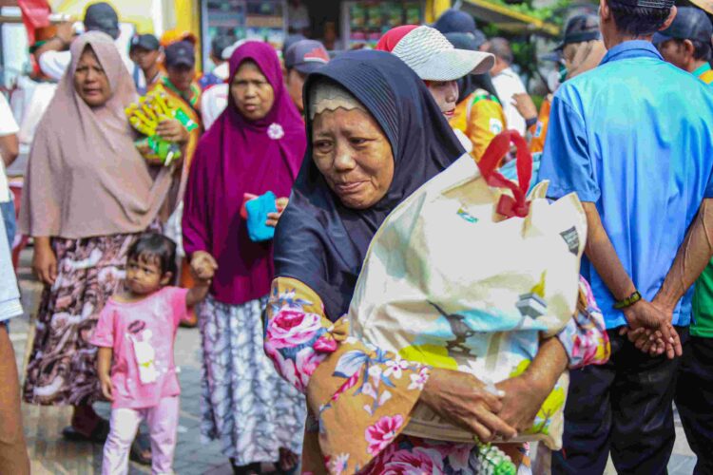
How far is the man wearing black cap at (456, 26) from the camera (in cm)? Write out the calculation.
Edge pixels: (434, 22), (486, 39)
True span ≈ 38.8 cm
Span in pixels = √((486 − 434)² + (39 − 22)²) = 55 px
Focal length ≈ 920 px
Depth = focal length × true span ÷ span in pixels = 920 × 38.8 ÷ 55 = 649.0 cm
